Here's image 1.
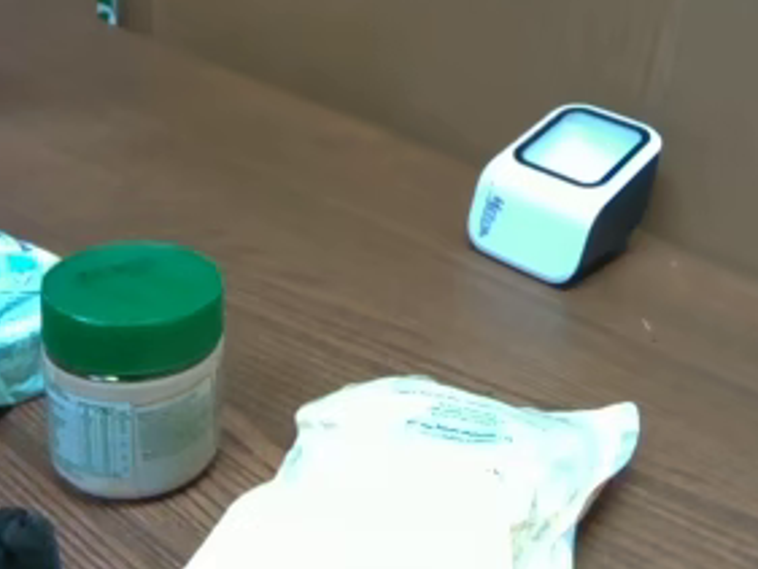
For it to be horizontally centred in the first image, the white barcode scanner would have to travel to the left.
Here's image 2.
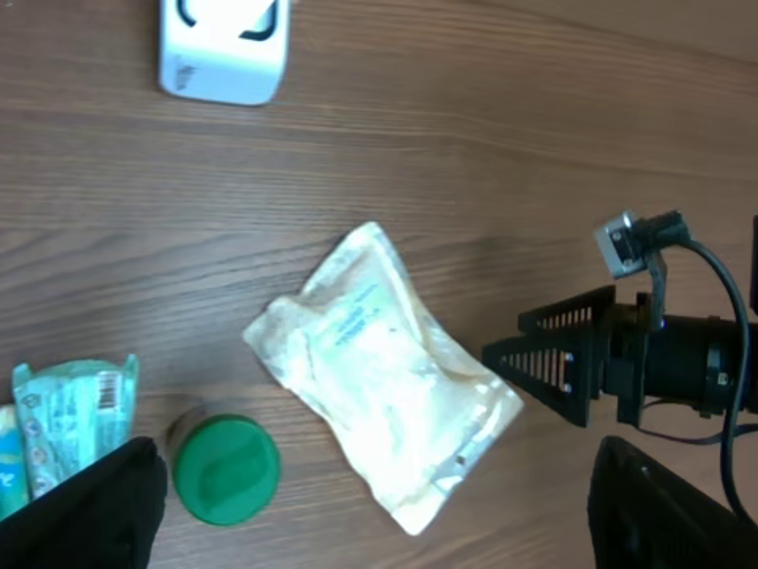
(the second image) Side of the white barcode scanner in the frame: left.
